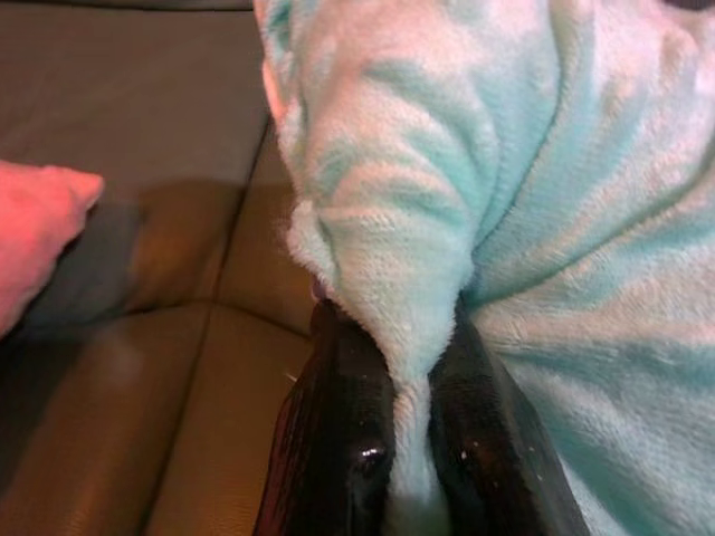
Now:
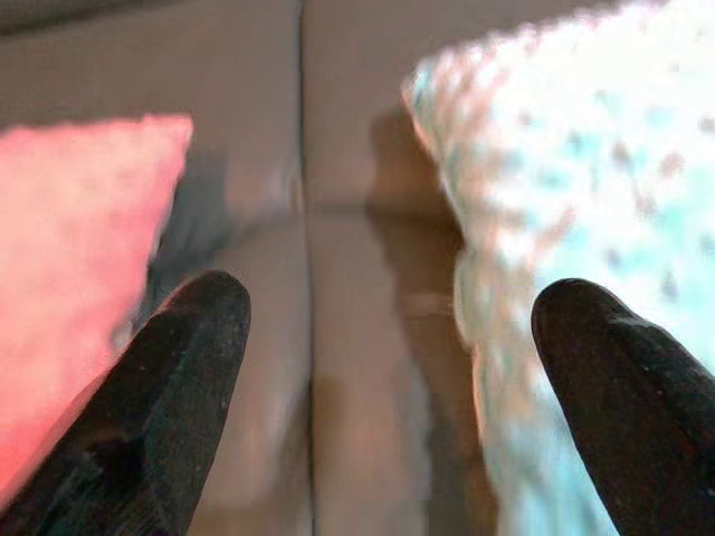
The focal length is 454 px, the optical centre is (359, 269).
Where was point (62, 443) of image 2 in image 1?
on the gripper
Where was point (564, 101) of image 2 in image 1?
hidden
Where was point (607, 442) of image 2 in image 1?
on the gripper
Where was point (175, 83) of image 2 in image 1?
[118, 117]
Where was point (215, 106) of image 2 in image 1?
[151, 157]
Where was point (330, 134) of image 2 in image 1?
[263, 224]
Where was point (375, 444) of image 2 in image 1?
out of view
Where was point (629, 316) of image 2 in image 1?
on the gripper
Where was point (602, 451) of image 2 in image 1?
on the gripper
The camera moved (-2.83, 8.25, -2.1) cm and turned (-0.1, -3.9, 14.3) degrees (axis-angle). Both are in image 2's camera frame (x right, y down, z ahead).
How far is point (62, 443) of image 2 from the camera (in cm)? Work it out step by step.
In image 1: it moves with the camera, so can't triangulate
Depth by eye ≈ 5.7 cm
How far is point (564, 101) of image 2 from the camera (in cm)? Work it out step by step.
In image 1: hidden, so can't triangulate
Depth by eye ≈ 18.4 cm
